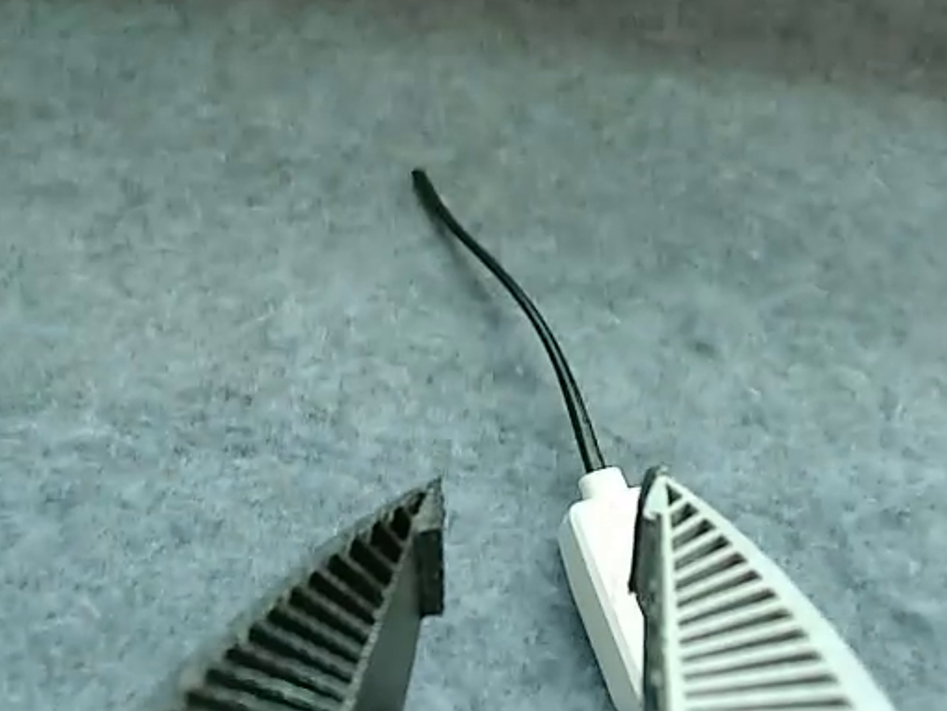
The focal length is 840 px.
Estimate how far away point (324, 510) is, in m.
0.214
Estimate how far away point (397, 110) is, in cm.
29.9
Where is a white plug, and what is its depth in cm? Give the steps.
Position in the image: (598, 527)
Endpoints: (596, 472), (605, 684)
Apparent size = √((605 - 596)² + (684 - 472)²) = 212 px
Actual size ≈ 4.9 cm
Depth = focal length · actual size / apparent size = 840 · 4.9 / 212 = 19.4 cm
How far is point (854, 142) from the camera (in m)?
0.313
